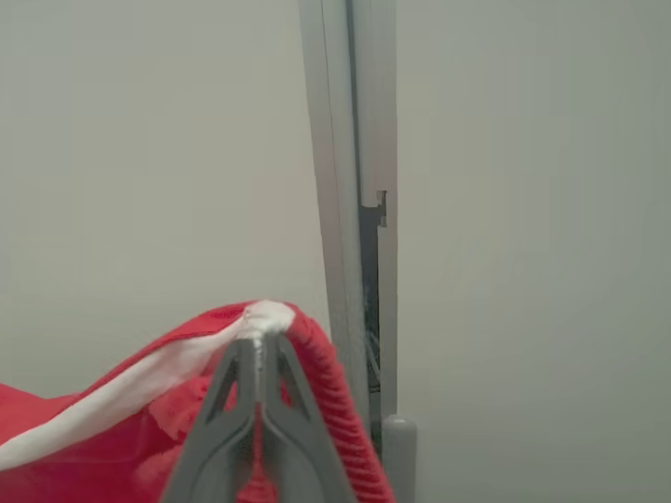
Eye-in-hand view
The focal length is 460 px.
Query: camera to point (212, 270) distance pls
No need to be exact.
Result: Point (212, 270) sits about 20 inches away.
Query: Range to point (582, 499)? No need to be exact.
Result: About 20 inches.
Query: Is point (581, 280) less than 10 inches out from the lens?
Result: No.
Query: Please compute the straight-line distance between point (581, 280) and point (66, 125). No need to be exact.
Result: roughly 21 inches
